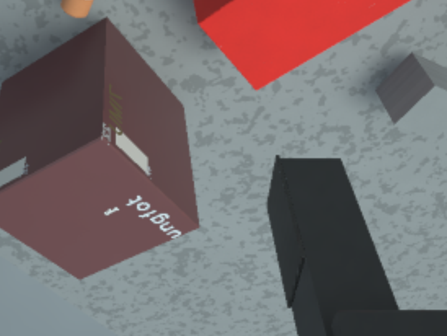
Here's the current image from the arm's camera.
Question: depth of the box at <88, 155>
(Unit: centimetres) Round it.
Answer: around 20 cm

Question: depth of the cube at <423, 96>
(Unit: centimetres) Round it.
Answer: around 29 cm

Question: depth of the spot at <389, 145>
(Unit: centimetres) Round it.
Answer: around 36 cm

Question: depth of the spot at <206, 286>
(Unit: centimetres) Round it.
Answer: around 46 cm

Question: depth of the spot at <142, 145>
(Unit: centimetres) Round it.
Answer: around 23 cm

Question: depth of the spot at <47, 333>
(Unit: centimetres) Round it.
Answer: around 217 cm

